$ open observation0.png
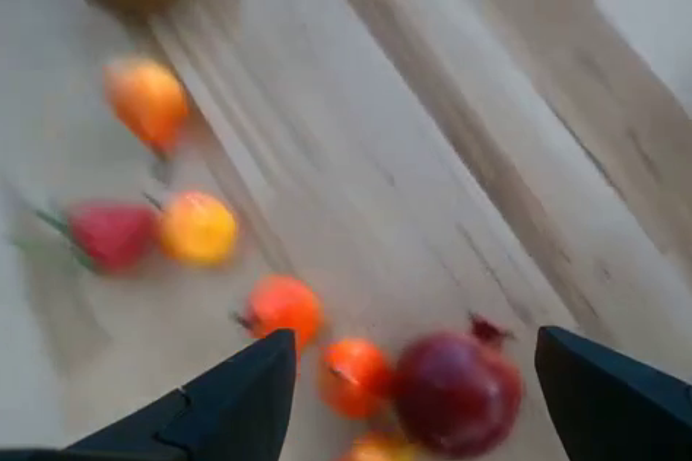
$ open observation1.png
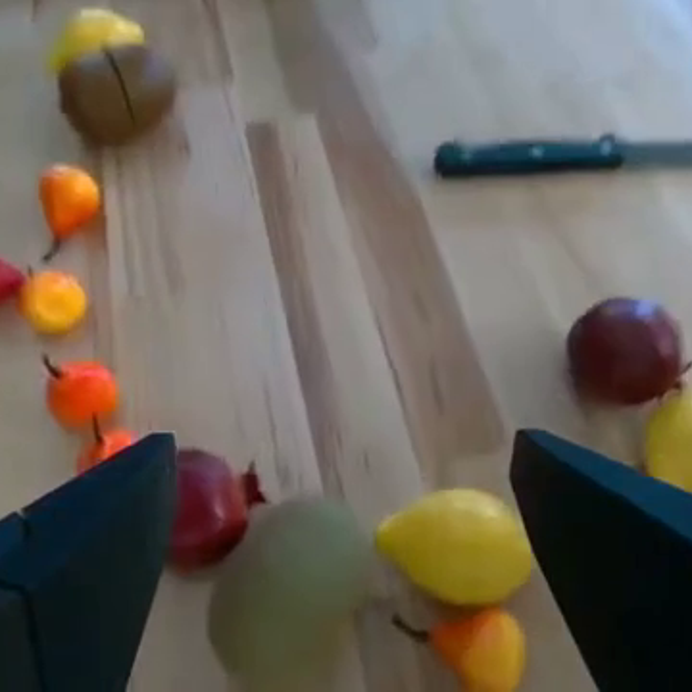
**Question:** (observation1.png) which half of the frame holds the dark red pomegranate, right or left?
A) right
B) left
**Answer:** A

